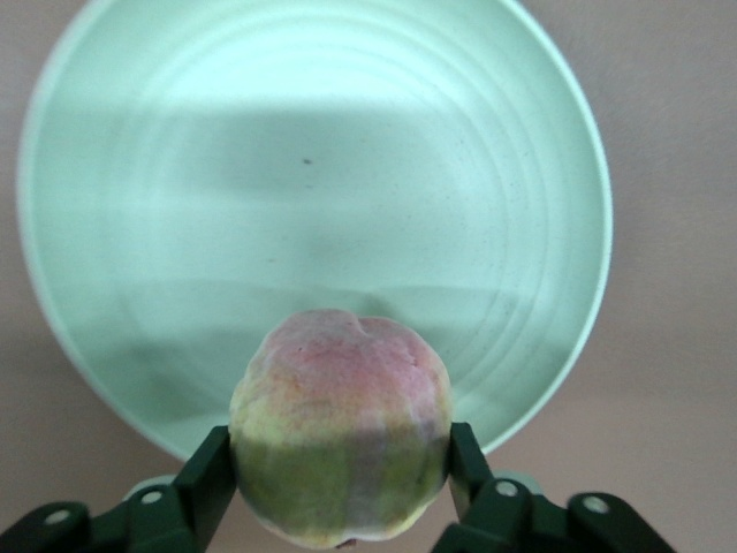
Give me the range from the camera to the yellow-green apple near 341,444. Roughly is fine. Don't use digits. Twelve centimetres
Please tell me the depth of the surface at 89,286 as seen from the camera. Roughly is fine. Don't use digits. Nineteen centimetres
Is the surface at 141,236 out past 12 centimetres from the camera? Yes
